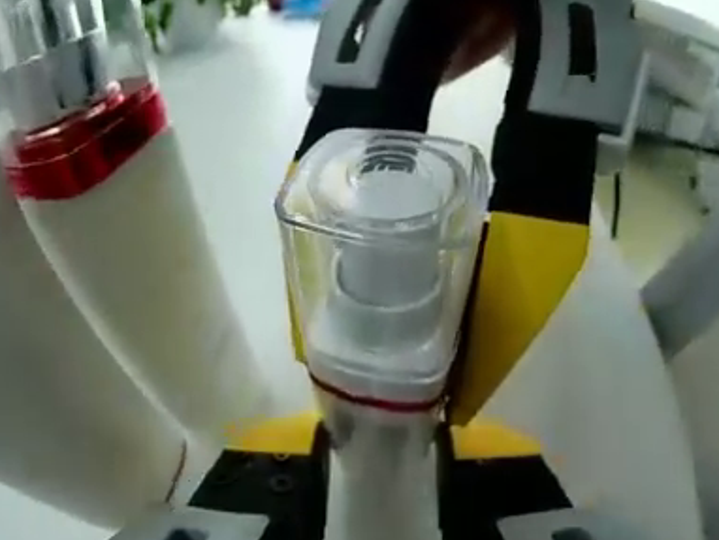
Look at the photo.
please estimate depth for the point at [582, 115] -> about 2.9 inches
What's the range from the camera to the point at [703, 315]? -> about 6.3 inches
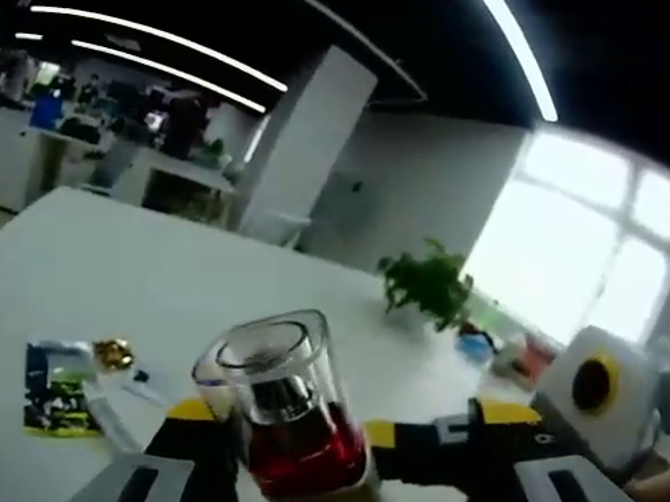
please estimate depth for the point at [593, 190] -> about 63.8 inches
What's the range from the camera to the point at [500, 362]? -> about 37.7 inches
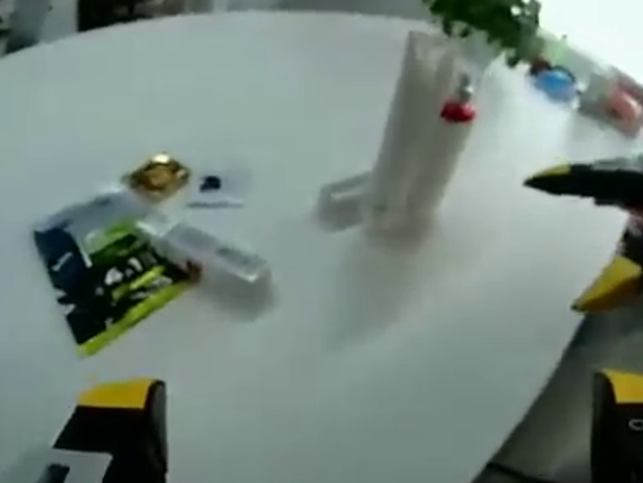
please estimate depth for the point at [488, 459] -> about 7.8 inches
What's the range from the camera to the point at [236, 297]? -> about 10.8 inches
